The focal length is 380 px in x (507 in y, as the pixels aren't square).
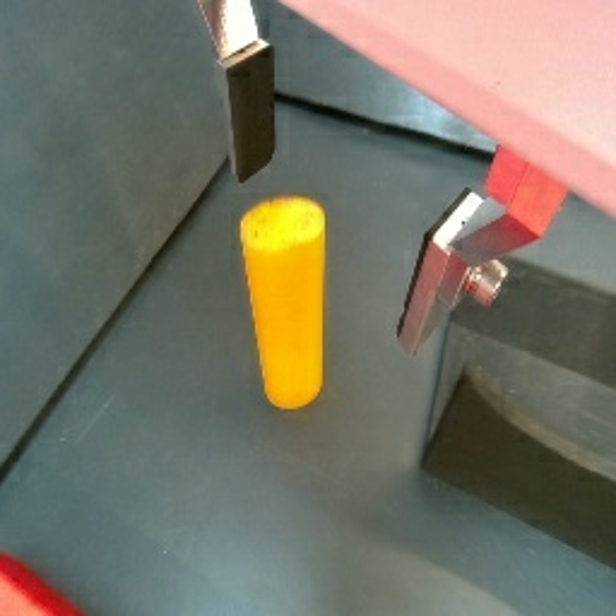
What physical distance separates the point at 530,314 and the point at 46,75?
32.4 centimetres

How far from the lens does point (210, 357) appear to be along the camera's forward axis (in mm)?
243

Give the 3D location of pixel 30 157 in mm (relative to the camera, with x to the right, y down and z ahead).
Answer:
(-166, -70, 229)

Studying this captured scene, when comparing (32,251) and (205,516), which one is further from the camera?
(32,251)

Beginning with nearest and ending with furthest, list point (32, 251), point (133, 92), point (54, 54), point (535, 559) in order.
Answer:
point (535, 559) < point (32, 251) < point (54, 54) < point (133, 92)

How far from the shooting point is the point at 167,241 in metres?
0.292

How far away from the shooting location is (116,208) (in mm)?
261

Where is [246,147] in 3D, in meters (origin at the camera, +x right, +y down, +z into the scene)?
(-0.022, -0.050, 0.153)

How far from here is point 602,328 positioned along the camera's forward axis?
0.215 m

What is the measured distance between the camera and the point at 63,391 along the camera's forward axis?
0.233m

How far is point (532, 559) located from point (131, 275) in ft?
0.884

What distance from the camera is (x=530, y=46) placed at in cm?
5.9

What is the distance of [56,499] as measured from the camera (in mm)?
202

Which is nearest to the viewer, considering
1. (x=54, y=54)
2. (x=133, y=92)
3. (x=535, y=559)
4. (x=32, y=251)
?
(x=535, y=559)

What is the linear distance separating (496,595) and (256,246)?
0.544ft

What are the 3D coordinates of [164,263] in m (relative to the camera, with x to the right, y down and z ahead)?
(-0.102, -0.027, 0.282)

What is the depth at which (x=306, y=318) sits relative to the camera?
0.572 ft

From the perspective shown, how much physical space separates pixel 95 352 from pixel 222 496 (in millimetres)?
117

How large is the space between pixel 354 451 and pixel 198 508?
8.8 centimetres

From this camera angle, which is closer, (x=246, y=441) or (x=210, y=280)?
(x=246, y=441)

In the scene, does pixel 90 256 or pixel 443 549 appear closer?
pixel 443 549

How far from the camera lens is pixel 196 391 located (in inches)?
9.10

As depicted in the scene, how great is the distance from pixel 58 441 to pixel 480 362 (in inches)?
9.93
